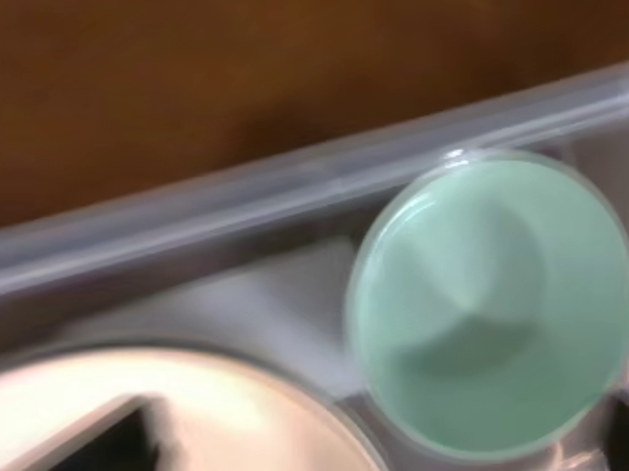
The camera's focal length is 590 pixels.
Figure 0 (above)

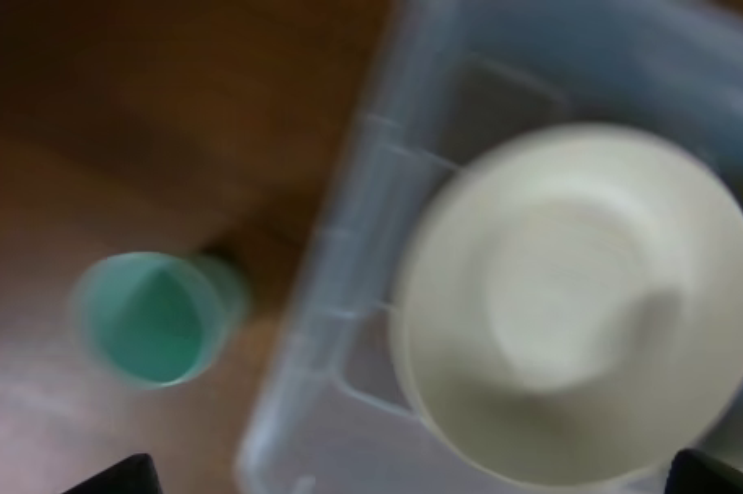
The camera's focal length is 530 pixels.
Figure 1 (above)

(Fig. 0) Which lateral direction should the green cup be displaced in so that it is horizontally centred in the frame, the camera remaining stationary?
left
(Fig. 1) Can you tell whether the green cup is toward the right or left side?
left
